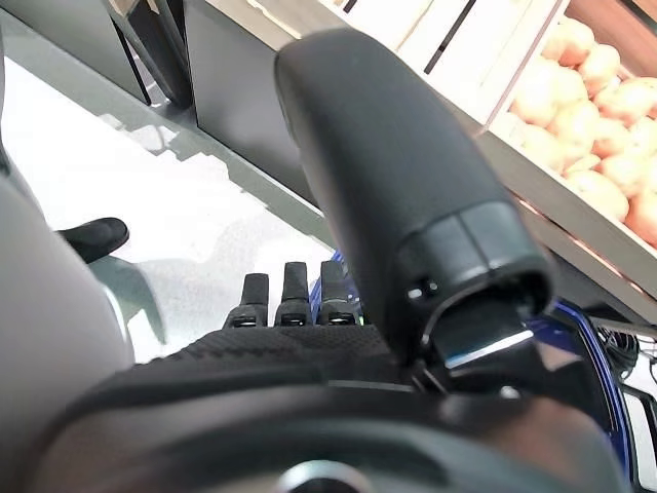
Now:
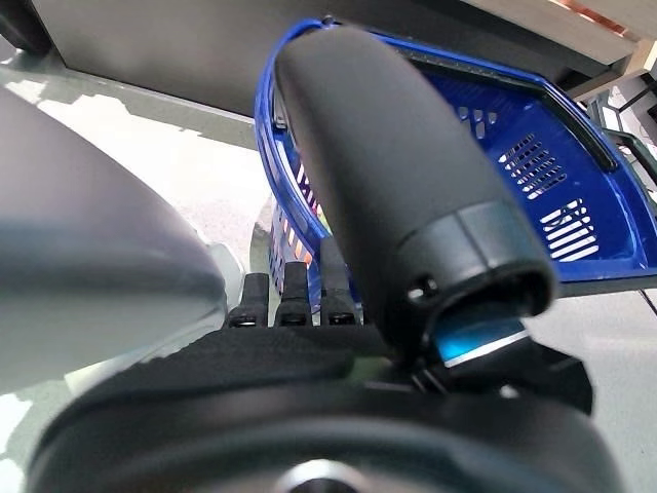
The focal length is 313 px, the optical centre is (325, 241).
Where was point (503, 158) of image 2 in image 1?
hidden
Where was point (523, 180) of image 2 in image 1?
hidden
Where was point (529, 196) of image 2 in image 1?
hidden
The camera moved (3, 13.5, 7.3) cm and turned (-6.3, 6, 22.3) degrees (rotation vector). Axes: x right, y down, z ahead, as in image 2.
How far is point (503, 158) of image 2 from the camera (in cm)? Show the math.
In image 1: hidden, so can't triangulate
Estimated depth: about 48.9 cm
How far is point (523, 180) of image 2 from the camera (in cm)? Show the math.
In image 1: hidden, so can't triangulate
Estimated depth: about 47.1 cm
